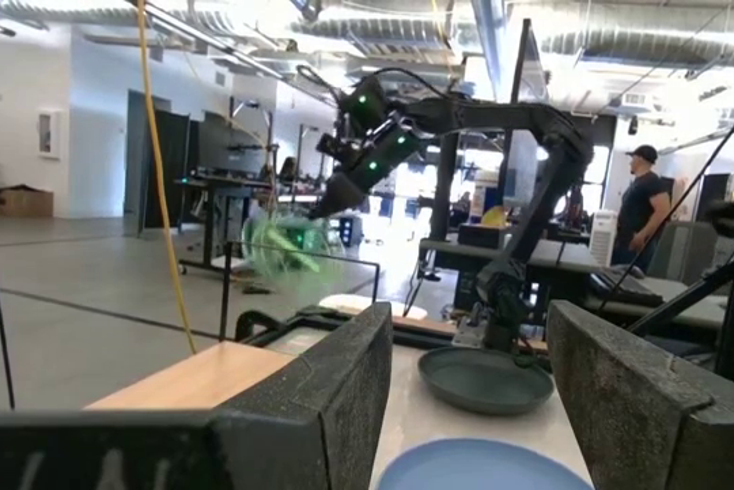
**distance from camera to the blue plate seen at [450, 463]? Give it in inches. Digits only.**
16.9

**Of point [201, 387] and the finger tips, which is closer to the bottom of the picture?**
point [201, 387]

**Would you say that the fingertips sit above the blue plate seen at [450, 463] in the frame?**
yes

